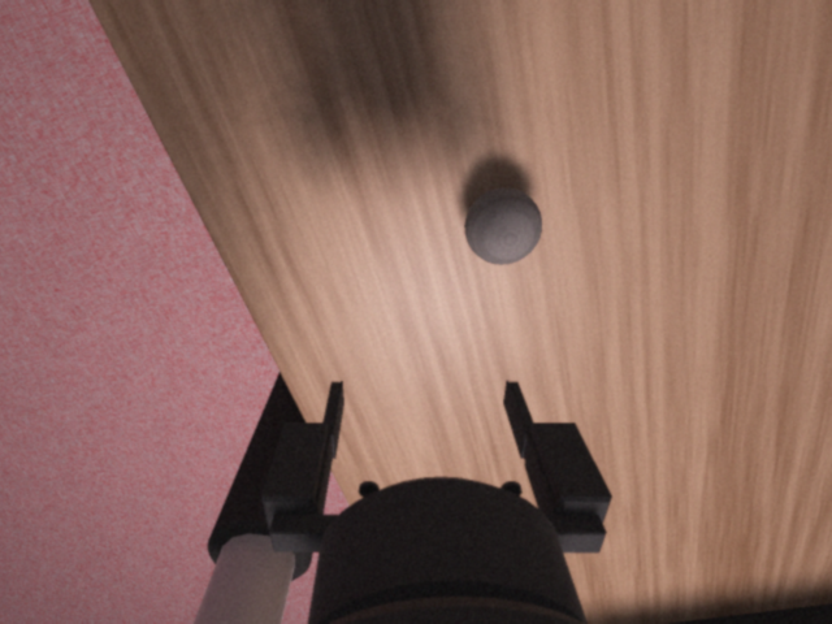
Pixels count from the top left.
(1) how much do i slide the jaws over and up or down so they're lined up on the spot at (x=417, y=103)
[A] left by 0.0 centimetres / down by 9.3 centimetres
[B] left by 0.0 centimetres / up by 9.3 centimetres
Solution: [B]
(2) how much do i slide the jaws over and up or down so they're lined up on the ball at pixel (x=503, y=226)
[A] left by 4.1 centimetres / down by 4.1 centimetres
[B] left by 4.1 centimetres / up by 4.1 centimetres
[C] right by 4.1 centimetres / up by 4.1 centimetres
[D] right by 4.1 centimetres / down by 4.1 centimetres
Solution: [C]
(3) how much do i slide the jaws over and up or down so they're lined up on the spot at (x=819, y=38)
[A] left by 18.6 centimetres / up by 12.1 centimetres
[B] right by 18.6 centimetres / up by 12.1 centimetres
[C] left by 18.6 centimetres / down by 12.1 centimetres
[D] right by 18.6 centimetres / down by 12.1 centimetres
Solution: [B]
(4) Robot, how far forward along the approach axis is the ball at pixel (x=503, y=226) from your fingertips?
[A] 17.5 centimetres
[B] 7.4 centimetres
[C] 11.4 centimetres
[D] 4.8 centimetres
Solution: [B]
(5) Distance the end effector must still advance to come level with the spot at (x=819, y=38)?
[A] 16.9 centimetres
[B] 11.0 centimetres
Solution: [B]
